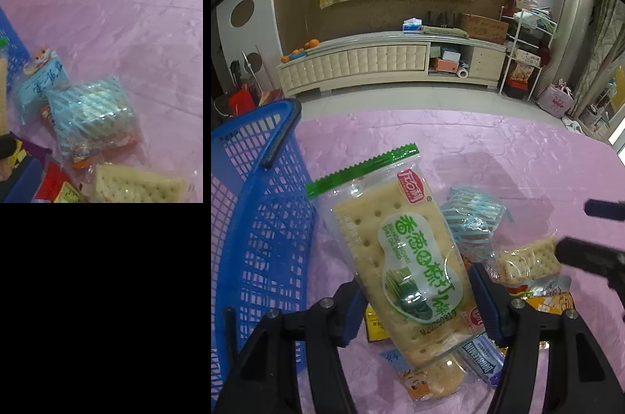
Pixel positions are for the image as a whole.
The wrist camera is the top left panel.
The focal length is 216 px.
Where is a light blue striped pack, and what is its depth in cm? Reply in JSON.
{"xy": [91, 118], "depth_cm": 19.2}
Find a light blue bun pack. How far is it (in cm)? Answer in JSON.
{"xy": [41, 79], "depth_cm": 23.1}
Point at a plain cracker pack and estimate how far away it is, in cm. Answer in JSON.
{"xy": [139, 194], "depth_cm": 17.3}
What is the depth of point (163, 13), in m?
0.31
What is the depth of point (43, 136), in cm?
25.2
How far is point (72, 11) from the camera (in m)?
0.37
